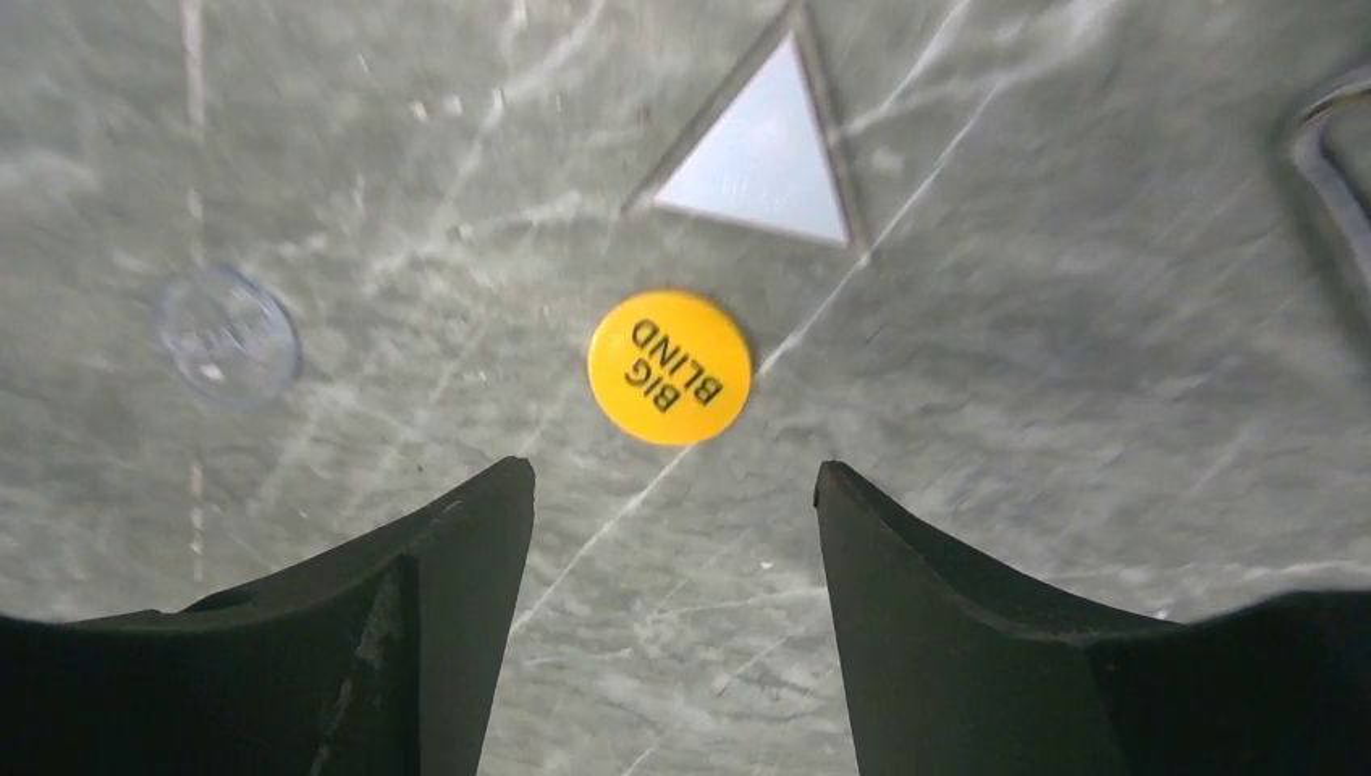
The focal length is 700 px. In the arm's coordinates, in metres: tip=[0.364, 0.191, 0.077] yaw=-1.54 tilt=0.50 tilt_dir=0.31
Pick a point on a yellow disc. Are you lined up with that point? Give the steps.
Yellow disc: pixel (668, 362)
Going straight down, the gripper lands at: (714, 362)
Error right in the image: about -0.014 m
Error up in the image: about -0.001 m
Image right, in the arm's axes = (cos(yaw), sin(yaw)) = (cos(-1.54), sin(-1.54)) = (0.031, -1.000)
Image up, in the arm's axes = (-sin(yaw), cos(yaw)) = (1.000, 0.031)
Move = error right * image right + error up * image up = -0.014 * (0.031, -1.000) + (-0.001) * (1.000, 0.031) = (-0.001, 0.014) m
Target = tip + move = (0.364, 0.191) + (-0.001, 0.014) = (0.363, 0.205) m
Length of the move = sqrt((-0.001)^2 + 0.014^2) = 0.014 m
Lined up (within 0.02 m)? 0.014 < 0.02, so yes
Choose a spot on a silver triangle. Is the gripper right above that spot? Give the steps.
Silver triangle: pixel (754, 178)
Going straight down, the gripper lands at: (714, 362)
Error right in the image: about 0.011 m
Error up in the image: about 0.054 m
Image right, in the arm's axes = (cos(yaw), sin(yaw)) = (cos(-1.54), sin(-1.54)) = (0.031, -1.000)
Image up, in the arm's axes = (-sin(yaw), cos(yaw)) = (1.000, 0.031)
Move = error right * image right + error up * image up = 0.011 * (0.031, -1.000) + 0.054 * (1.000, 0.031) = (0.054, -0.009) m
Target = tip + move = (0.364, 0.191) + (0.054, -0.009) = (0.418, 0.182) m
Length of the move = sqrt(0.054^2 + (-0.009)^2) = 0.055 m
Lined up (within 0.02 m)? 0.055 >= 0.02, so no
